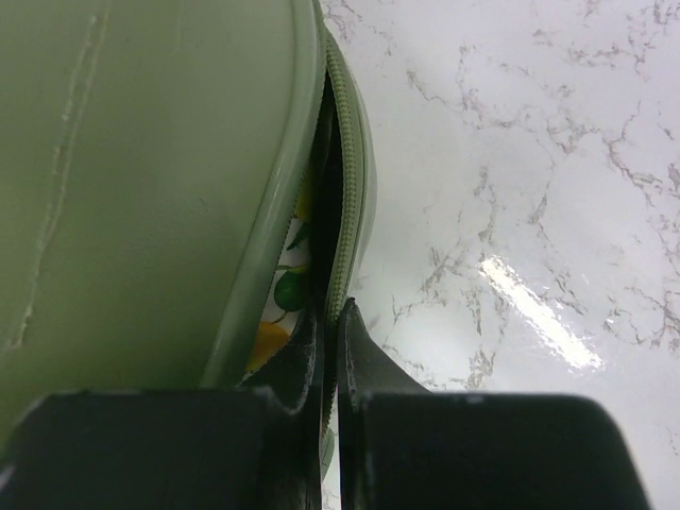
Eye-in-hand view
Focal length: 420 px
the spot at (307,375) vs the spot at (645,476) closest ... the spot at (307,375)
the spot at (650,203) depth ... 21.1 cm
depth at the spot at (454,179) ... 23.3 cm
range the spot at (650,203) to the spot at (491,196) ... 7.8 cm
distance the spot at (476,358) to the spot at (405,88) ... 15.8 cm
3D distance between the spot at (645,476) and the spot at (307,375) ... 22.4 cm
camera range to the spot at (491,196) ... 22.8 cm
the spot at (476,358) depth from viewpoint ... 23.0 cm
